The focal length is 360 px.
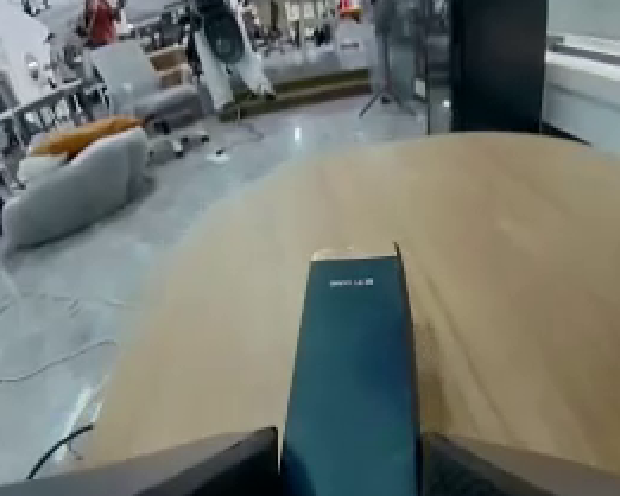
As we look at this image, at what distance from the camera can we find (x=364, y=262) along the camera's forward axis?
0.137 meters

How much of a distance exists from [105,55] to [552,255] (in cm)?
289.9

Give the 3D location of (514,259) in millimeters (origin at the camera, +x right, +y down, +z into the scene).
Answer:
(134, 7, 212)

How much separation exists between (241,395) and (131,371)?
0.080m

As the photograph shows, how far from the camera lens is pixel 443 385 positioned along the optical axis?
5.97 inches

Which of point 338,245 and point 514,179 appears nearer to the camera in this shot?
point 338,245

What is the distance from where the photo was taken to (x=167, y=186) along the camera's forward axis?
1.963m

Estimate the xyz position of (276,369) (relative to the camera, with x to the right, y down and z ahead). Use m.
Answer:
(-0.018, 0.064, 0.183)

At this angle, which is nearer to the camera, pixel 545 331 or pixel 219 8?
pixel 545 331

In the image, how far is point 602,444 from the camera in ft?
0.343

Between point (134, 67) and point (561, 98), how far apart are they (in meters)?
2.680

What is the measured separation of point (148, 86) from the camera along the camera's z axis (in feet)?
7.883

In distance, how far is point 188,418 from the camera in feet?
0.549

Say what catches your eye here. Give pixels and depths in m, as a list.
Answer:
- dark blue box [359, 340]: 0.116 m

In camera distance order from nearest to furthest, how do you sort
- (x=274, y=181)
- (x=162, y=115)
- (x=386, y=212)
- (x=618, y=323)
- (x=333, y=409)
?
(x=333, y=409) → (x=618, y=323) → (x=386, y=212) → (x=274, y=181) → (x=162, y=115)

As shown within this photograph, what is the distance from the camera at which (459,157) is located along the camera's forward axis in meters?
0.371

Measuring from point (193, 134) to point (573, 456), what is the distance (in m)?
2.981

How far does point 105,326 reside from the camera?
100.7 centimetres
